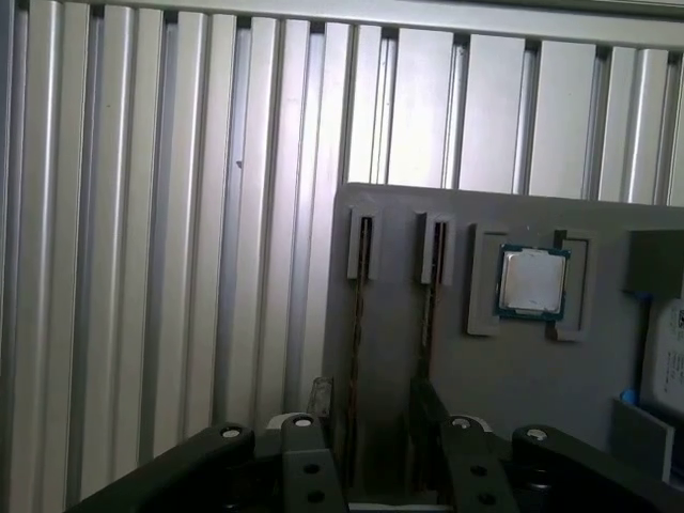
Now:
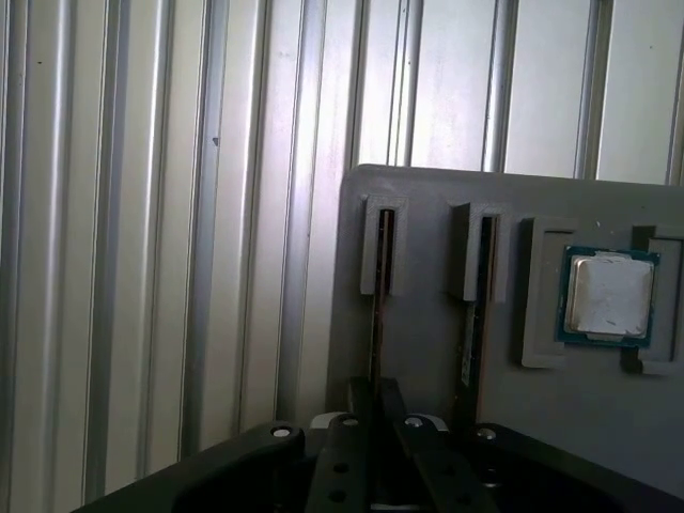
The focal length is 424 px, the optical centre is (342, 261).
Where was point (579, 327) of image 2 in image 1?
[510, 305]
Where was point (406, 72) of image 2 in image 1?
[385, 110]
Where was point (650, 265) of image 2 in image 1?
[562, 259]
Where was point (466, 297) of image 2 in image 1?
[423, 281]
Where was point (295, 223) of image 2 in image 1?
[300, 228]
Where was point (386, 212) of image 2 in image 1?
[366, 219]
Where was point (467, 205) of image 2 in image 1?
[425, 214]
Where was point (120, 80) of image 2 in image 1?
[167, 117]
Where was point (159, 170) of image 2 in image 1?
[197, 186]
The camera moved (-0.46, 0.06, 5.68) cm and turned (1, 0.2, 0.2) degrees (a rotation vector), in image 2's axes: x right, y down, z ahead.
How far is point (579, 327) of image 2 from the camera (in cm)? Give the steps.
Match in image 1: (510, 305)
Lens distortion: small
Without the rotation = (510, 305) rotated by (-1, -0.2, -0.2) degrees = (509, 312)
Disparity in x = 509 - 579 = -70 px
Pixels from centre = 509 - 342 = 167 px
Depth = (focal length · move right - pixels from centre · move ahead) / disparity = (424 · (-0.46) - 167 · 5.68) / (-70) = (-195.04 - 948.56) / (-70) = -1143.6 / (-70) = 16.3 cm
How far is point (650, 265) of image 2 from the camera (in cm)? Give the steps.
Match in image 1: (562, 259)
Lens distortion: small
Without the rotation = (562, 259) rotated by (-1, -0.2, -0.2) degrees = (560, 266)
Disparity in x = 560 - 650 = -90 px
Pixels from centre = 560 - 342 = 218 px
Depth = (focal length · move right - pixels from centre · move ahead) / disparity = (424 · (-0.46) - 218 · 5.68) / (-90) = (-195.04 - 1238.24) / (-90) = -1433.28 / (-90) = 15.9 cm
